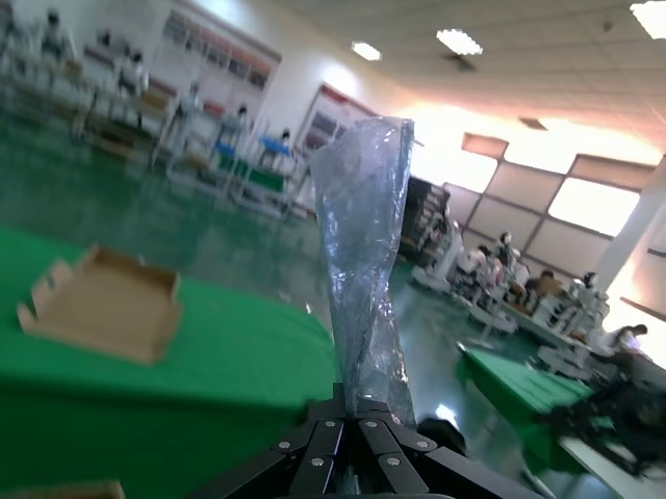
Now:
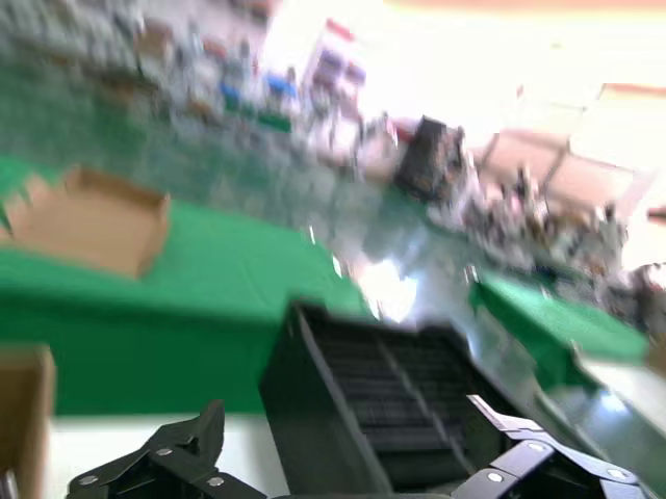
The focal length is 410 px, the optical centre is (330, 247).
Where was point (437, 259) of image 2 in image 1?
[423, 320]
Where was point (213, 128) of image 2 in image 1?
[207, 183]
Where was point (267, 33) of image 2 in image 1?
[265, 96]
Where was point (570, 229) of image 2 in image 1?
[551, 295]
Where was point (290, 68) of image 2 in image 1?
[286, 128]
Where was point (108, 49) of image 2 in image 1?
[112, 105]
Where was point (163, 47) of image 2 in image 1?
[165, 105]
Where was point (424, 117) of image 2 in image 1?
[410, 177]
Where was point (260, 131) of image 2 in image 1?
[252, 187]
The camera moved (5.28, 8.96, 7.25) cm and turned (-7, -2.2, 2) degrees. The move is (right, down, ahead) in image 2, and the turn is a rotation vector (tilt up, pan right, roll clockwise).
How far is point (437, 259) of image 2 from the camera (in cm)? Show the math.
In image 1: (423, 320)
Lens distortion: small
Without the rotation = (423, 320) rotated by (7, 2.2, -2) degrees = (440, 266)
Parallax in y = 266 - 259 = 7 px, too small to triangulate
Estimated depth ≈ 504.6 cm
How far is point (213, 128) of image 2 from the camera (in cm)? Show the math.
In image 1: (207, 183)
Lens distortion: small
Without the rotation = (207, 183) rotated by (7, 2.2, -2) degrees = (218, 136)
Parallax in y = 136 - 128 = 8 px, too small to triangulate
Estimated depth ≈ 615.5 cm
